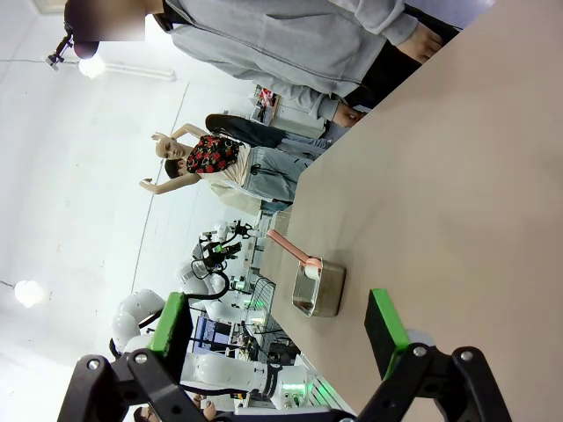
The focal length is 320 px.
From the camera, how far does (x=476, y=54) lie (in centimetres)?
34.1

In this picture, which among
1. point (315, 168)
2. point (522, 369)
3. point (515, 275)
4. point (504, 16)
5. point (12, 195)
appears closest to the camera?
point (522, 369)

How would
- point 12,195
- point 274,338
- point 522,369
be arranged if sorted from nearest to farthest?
point 522,369
point 274,338
point 12,195

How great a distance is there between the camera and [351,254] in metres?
0.632

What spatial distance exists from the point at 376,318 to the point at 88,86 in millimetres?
5096

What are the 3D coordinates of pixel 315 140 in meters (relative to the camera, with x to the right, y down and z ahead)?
(0.485, -1.139, 4.668)

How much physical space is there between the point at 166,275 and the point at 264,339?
257.1cm

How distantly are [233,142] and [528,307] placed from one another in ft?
6.806

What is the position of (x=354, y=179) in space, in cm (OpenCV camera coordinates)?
(16.2, -8.3, 71.1)

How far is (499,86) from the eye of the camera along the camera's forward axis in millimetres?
296

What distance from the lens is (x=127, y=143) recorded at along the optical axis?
4.007 m

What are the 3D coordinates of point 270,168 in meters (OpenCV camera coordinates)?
(-0.078, -0.300, 1.980)

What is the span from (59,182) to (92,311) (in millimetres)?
1871

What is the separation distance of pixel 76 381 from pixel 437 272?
384 mm

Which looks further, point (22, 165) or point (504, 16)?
point (22, 165)

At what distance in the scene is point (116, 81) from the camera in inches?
155.80

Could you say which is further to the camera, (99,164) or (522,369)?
(99,164)

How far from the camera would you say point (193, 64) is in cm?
392.4

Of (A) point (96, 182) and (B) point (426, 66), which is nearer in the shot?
(B) point (426, 66)

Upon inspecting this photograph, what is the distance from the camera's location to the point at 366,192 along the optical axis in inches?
24.66

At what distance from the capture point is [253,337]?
2.183 meters

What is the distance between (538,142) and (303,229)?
853 millimetres

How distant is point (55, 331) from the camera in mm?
3520
